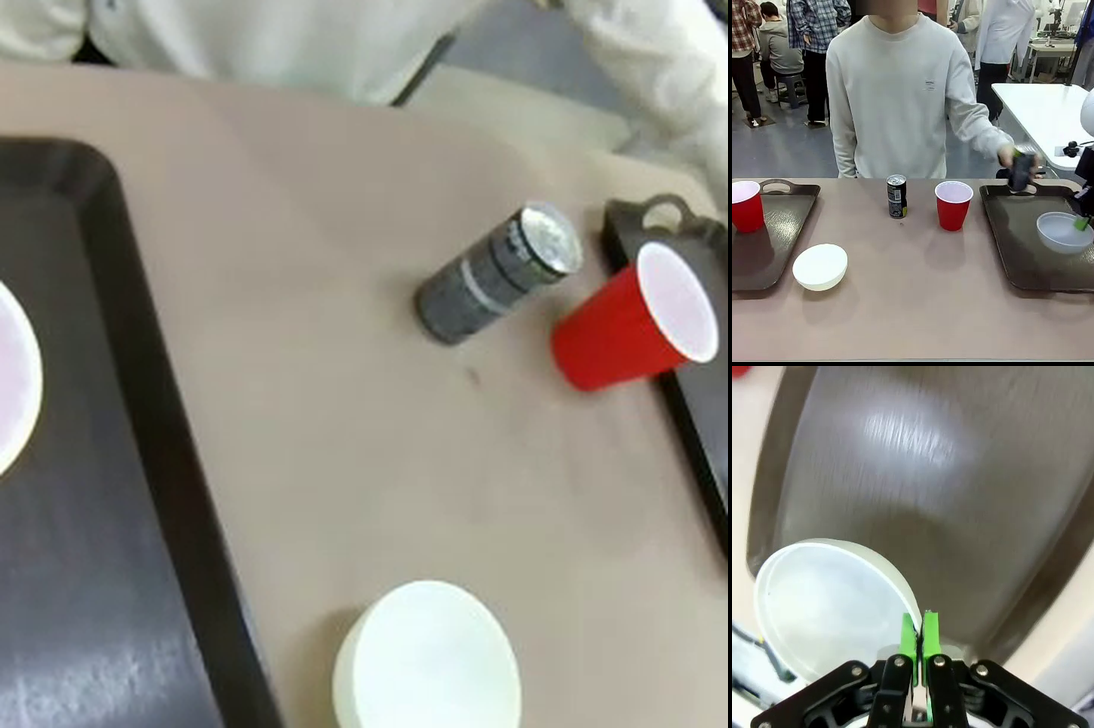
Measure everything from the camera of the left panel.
Ignore everything else; how wide is the red cup near (x=641, y=313)? Round it.
Approximately 8 centimeters
Based on this photo, what's the distance between the red cup near (x=641, y=313) and the cream-white bowl near (x=428, y=686)? Round it.
Approximately 32 centimeters
Which has the lower depth value, the red cup near (x=641, y=313) or the cream-white bowl near (x=428, y=686)?
The cream-white bowl
